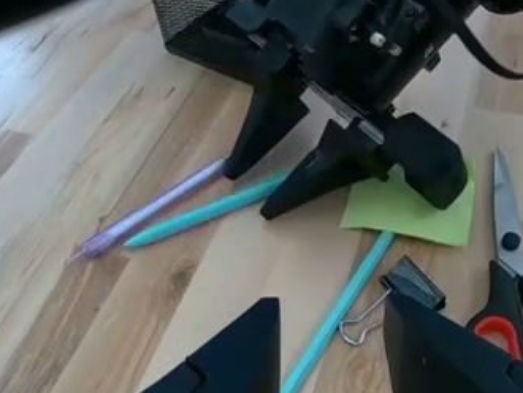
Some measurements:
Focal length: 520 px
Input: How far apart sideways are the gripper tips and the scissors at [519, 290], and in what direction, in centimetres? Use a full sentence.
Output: The side offset from the fingertips to the scissors at [519, 290] works out to 11.4 cm right.
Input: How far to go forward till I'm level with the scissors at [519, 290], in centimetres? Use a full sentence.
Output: The axial distance from the jaws to the scissors at [519, 290] is 15.3 cm.
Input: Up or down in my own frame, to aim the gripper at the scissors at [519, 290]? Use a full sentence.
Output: To aim directly at the scissors at [519, 290], the end effector must shift, in its own frame, down.
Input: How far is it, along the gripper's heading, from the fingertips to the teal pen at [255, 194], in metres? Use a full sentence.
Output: The forward offset of the teal pen at [255, 194] from the gripper's fingertips along the gripper's pointing direction is 0.227 m.
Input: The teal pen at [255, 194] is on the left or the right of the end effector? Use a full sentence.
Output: Relative to the end effector, the teal pen at [255, 194] falls on the left.
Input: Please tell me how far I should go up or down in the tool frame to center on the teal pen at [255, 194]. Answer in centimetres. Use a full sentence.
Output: The TCP, moving up or down in the gripper's own frame to center on the teal pen at [255, 194], needs to go 3.6 cm down.
